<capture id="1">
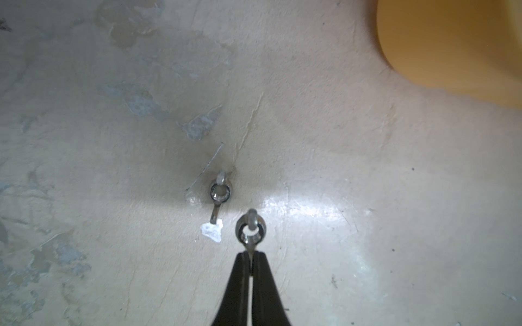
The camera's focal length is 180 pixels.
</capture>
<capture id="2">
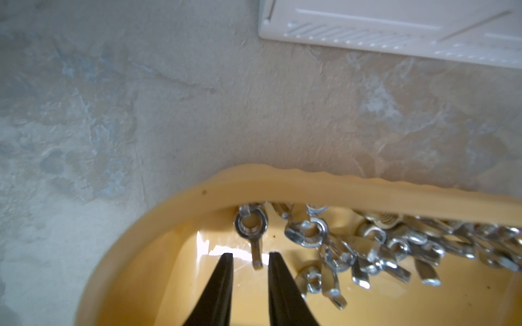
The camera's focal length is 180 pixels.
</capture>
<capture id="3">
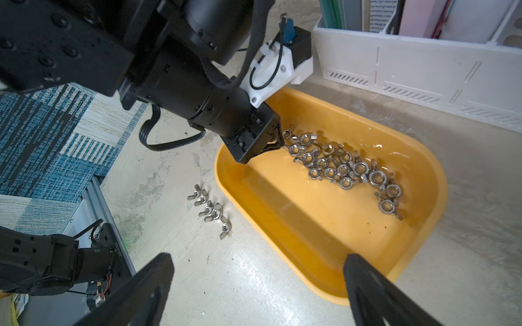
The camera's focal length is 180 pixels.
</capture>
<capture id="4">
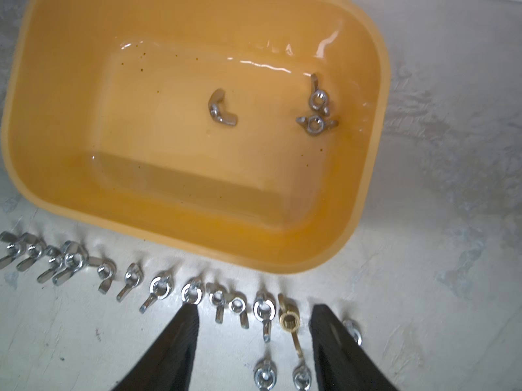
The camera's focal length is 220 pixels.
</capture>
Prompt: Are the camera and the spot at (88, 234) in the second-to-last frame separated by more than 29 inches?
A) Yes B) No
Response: B

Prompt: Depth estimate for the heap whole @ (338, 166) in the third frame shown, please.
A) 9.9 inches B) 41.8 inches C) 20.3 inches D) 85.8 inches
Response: A

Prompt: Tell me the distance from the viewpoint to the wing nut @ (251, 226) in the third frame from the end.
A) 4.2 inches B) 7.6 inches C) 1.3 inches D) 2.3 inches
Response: A

